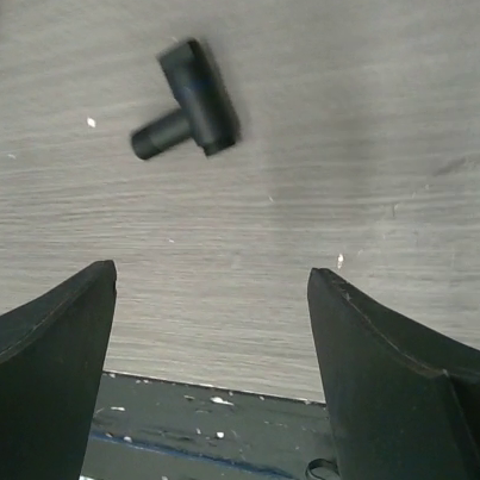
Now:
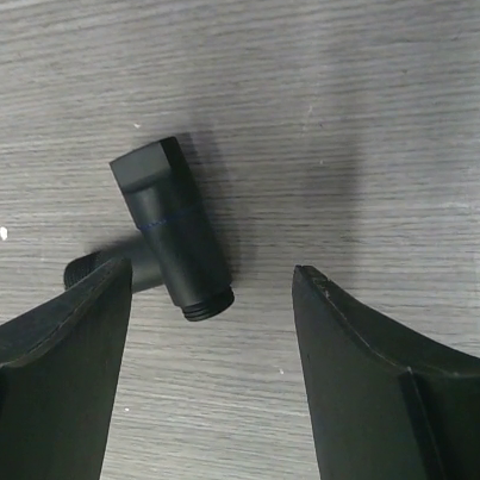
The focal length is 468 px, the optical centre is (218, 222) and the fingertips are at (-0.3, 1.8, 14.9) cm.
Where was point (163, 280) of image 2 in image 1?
[190, 130]
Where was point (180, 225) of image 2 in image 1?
[200, 91]
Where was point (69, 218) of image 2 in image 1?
[133, 106]
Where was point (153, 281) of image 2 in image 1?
[184, 134]
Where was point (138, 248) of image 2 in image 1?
[174, 115]
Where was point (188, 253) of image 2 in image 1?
[205, 109]
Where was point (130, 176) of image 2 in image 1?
[170, 63]
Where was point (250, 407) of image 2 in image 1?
[252, 228]
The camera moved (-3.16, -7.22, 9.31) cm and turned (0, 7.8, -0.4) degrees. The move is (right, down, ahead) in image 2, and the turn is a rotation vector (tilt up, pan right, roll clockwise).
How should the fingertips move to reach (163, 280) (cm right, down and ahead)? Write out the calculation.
In image 1: (190, 130)
Lens distortion: small
Corrected for the turn = (190, 130) rotated by (0, -7.8, 0.4) degrees = (126, 128)
Disparity in y = 128 - 280 = -152 px
Pixels from centre = 128 - 222 = -94 px
Depth = (focal length * move down - pixels from centre * move ahead) / disparity = (468 * (-7.22) - (-94) * 9.31) / (-152) = (-3378.96 - (-875.14)) / (-152) = -2503.82 / (-152) = 16.5 cm
Right of the camera = (x - centre x) * depth / focal length = (163 - 218) * 16.5 / 468 = -1.9 cm
Down from the camera = (y - centre y) * depth / focal length = (280 - 222) * 16.5 / 468 = 2.0 cm
Offset = (right, down, depth) - fingertips = (-1.9, 2.0, 16.5) - (-0.3, 1.8, 14.9) = (-1.6, 0.2, 1.6) cm
Would the fingertips close on that exact spot? maybe
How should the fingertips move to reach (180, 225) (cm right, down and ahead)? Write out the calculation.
In image 1: (200, 91)
Lens distortion: small
Corrected for the turn = (200, 91) rotated by (0, -7.8, 0.4) degrees = (136, 89)
Disparity in y = 89 - 225 = -136 px
Pixels from centre = 89 - 222 = -133 px
Depth = (focal length * move down - pixels from centre * move ahead) / disparity = (468 * (-7.22) - (-133) * 9.31) / (-136) = (-3378.96 - (-1238.23)) / (-136) = -2140.73 / (-136) = 15.7 cm
Right of the camera = (x - centre x) * depth / focal length = (180 - 218) * 15.7 / 468 = -1.3 cm
Down from the camera = (y - centre y) * depth / focal length = (225 - 222) * 15.7 / 468 = 0.1 cm
Offset = (right, down, depth) - fingertips = (-1.3, 0.1, 15.7) - (-0.3, 1.8, 14.9) = (-1.0, -1.7, 0.8) cm
Would the fingertips close on that exact spot? no
